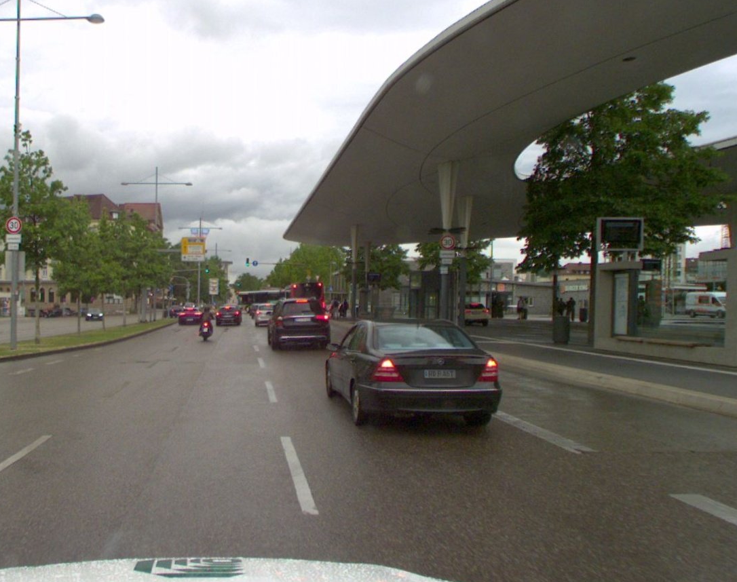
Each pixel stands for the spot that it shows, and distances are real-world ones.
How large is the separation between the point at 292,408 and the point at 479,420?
283 cm

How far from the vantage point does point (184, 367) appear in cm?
1660

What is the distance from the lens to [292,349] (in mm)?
23136

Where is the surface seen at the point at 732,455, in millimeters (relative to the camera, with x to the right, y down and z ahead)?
(3421, 1649, 7884)

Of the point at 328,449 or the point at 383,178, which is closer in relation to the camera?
the point at 328,449

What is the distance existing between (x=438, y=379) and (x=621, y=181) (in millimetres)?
19701

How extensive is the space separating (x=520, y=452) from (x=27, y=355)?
1729cm

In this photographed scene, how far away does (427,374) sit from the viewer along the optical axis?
315 inches

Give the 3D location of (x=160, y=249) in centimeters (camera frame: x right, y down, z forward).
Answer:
(-1769, -349, 5338)

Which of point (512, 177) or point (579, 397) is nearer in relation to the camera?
point (579, 397)

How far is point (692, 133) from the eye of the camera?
23.9 meters

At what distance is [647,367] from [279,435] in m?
10.5

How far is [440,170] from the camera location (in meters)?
29.3

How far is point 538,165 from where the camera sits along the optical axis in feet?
93.4

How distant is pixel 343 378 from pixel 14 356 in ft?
45.7

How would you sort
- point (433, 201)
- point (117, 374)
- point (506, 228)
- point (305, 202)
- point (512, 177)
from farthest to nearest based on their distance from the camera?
point (506, 228) → point (305, 202) → point (433, 201) → point (512, 177) → point (117, 374)

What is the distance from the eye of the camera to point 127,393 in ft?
37.8

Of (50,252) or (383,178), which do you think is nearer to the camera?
(50,252)

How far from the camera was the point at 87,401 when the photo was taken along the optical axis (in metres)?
10.3

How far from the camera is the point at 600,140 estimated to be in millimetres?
23429

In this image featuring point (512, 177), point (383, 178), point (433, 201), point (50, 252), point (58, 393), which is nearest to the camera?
point (58, 393)

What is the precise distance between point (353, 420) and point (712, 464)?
3.85 meters

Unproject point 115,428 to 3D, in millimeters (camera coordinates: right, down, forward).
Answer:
(-3360, 1821, 8198)
